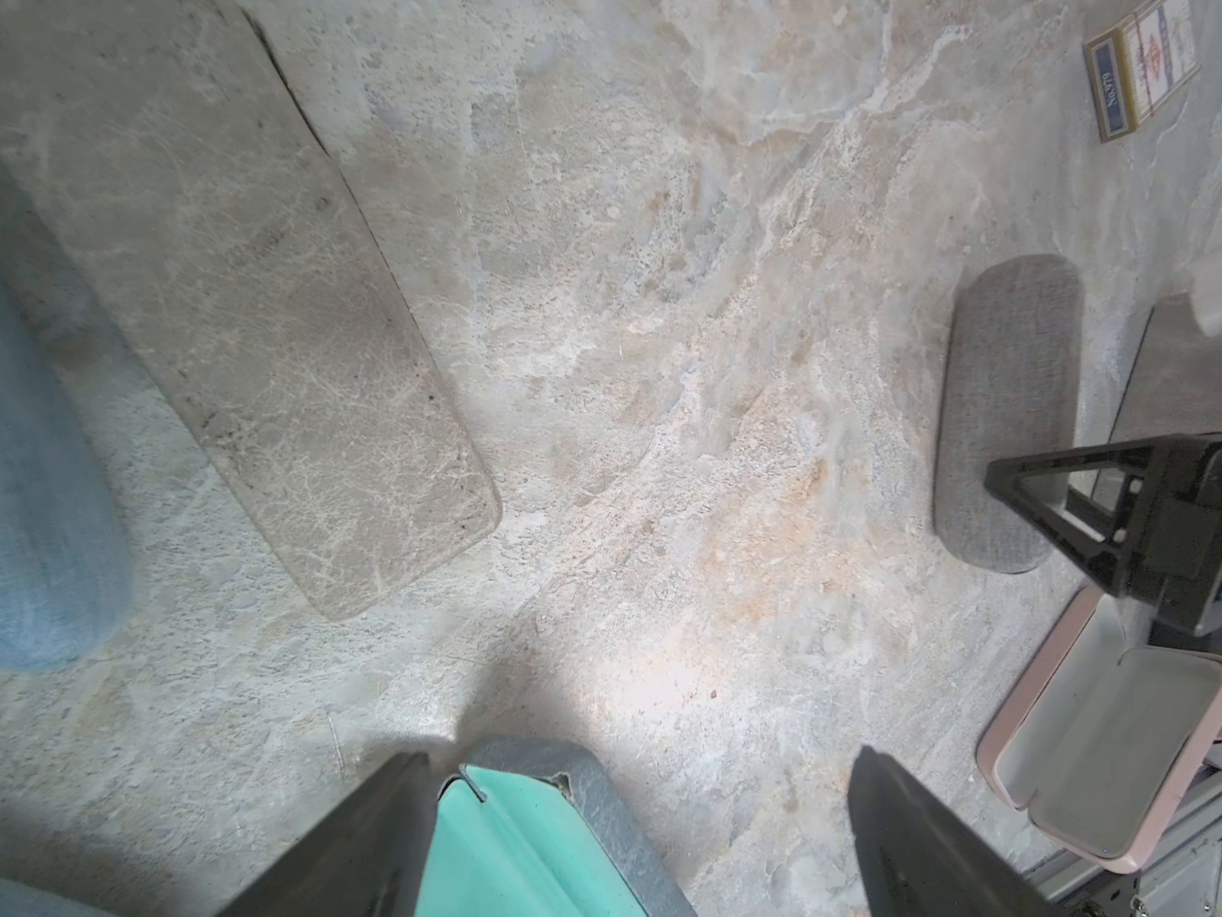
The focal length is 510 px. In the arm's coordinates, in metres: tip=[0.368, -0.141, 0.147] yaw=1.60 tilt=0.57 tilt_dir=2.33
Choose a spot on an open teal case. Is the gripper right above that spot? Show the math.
Open teal case: pixel (518, 850)
Where the gripper would land: (510, 576)
Gap right in the picture: about -0.001 m
Gap up in the picture: about -0.110 m
Picture right, in the arm's axes = (cos(yaw), sin(yaw)) = (cos(1.60), sin(1.60)) = (-0.029, 1.000)
Picture up, in the arm's axes = (-sin(yaw), cos(yaw)) = (-1.000, -0.029)
Move = gap right * picture right + gap up * picture up = -0.001 * (-0.029, 1.000) + (-0.110) * (-1.000, -0.029) = (0.110, 0.002) m
New position = tip + move = (0.368, -0.141) + (0.110, 0.002) = (0.478, -0.139) m
Distance to move = sqrt(0.110^2 + 0.002^2) = 0.110 m
Lined up (within 0.02 m)? 0.110 >= 0.02, so no
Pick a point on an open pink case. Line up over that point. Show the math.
Open pink case: pixel (1106, 754)
Where the gripper would land: (510, 576)
Gap right in the picture: about 0.398 m
Gap up in the picture: about -0.157 m
Picture right, in the arm's axes = (cos(yaw), sin(yaw)) = (cos(1.60), sin(1.60)) = (-0.029, 1.000)
Picture up, in the arm's axes = (-sin(yaw), cos(yaw)) = (-1.000, -0.029)
Move = gap right * picture right + gap up * picture up = 0.398 * (-0.029, 1.000) + (-0.157) * (-1.000, -0.029) = (0.145, 0.403) m
New position = tip + move = (0.368, -0.141) + (0.145, 0.403) = (0.513, 0.262) m
Distance to move = sqrt(0.145^2 + 0.403^2) = 0.428 m
Lined up before moving (within 0.02 m)? 0.428 >= 0.02, so no
